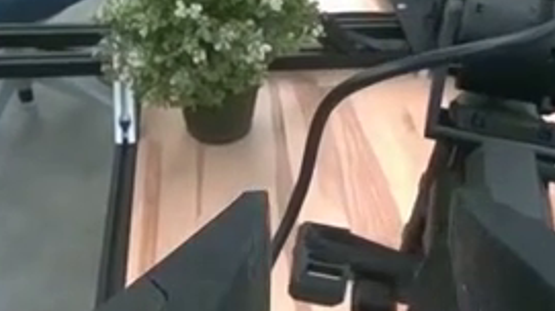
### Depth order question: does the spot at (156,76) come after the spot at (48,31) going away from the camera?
Nope.

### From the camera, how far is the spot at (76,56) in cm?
Somewhere near 71.5 cm.

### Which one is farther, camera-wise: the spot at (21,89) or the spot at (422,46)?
The spot at (21,89) lies farther out.

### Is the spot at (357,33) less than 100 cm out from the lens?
Yep.

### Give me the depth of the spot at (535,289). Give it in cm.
Roughly 7.5 cm from the viewpoint.

